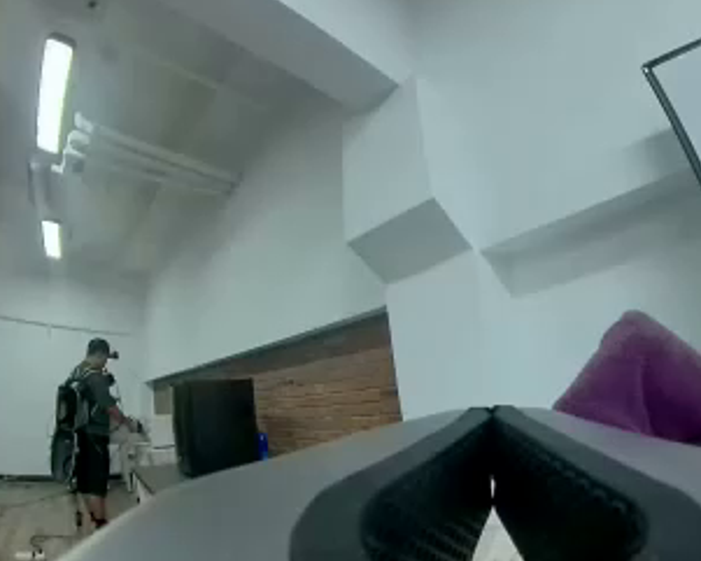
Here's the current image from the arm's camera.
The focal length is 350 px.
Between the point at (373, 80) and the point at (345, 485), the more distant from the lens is the point at (373, 80).
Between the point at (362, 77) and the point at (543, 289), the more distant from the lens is the point at (362, 77).
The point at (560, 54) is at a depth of 0.870 meters.
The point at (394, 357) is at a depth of 1.263 meters.
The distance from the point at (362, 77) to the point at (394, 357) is 1.021 meters.
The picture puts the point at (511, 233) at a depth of 0.958 meters.
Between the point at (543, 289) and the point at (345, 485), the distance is 1.102 meters.
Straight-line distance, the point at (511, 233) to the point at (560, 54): 0.655 meters.
